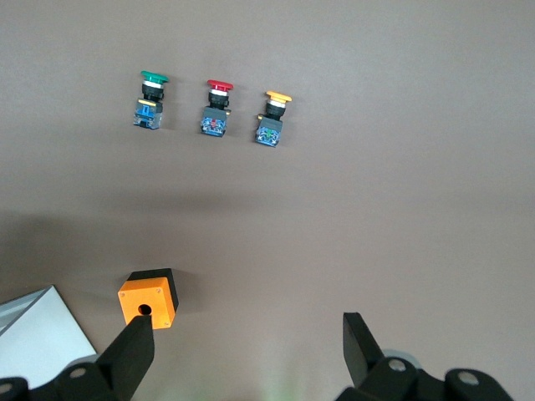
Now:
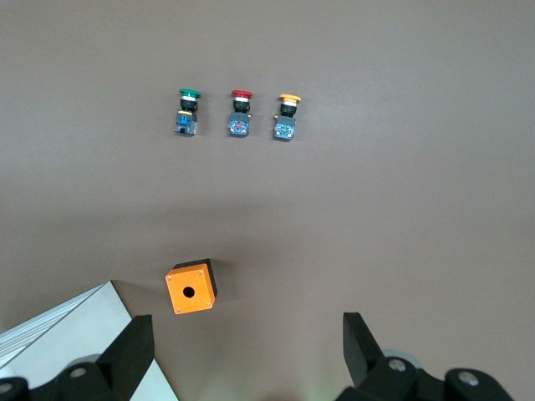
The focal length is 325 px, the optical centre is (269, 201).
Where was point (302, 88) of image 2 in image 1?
[293, 83]
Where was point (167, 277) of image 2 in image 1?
[120, 293]
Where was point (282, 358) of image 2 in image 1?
[245, 369]
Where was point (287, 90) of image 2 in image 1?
[275, 85]
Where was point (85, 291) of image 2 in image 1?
[24, 294]
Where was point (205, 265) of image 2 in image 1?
[165, 279]
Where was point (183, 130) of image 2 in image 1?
[144, 124]
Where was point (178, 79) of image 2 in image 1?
[141, 58]
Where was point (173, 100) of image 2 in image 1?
[133, 85]
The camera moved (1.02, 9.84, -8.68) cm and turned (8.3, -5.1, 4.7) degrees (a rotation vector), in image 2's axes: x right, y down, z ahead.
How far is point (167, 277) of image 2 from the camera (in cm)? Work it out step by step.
Match in image 1: (120, 293)
Lens distortion: small
Corrected for the turn = (120, 293) rotated by (-8.3, 5.1, -4.7) degrees = (157, 353)
Shift in y = 353 − 277 = 76 px
Pixels from centre = 353 − 201 = 152 px
Depth = (focal length × move down − pixels from centre × move ahead) ÷ shift = (325 × 9.84 − 152 × (-8.68)) ÷ 76 = (3198 − (-1319.36)) ÷ 76 = 4517.36 ÷ 76 = 59.4 cm
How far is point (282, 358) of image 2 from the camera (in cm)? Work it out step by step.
Match in image 1: (245, 369)
Lens distortion: small
Corrected for the turn = (245, 369) rotated by (-8.3, 5.1, -4.7) degrees = (290, 434)
Shift in y = 434 − 358 = 76 px
Pixels from centre = 434 − 201 = 233 px
Depth = (focal length × move down − pixels from centre × move ahead) ÷ shift = (325 × 9.84 − 233 × (-8.68)) ÷ 76 = (3198 − (-2022.44)) ÷ 76 = 5220.44 ÷ 76 = 68.7 cm
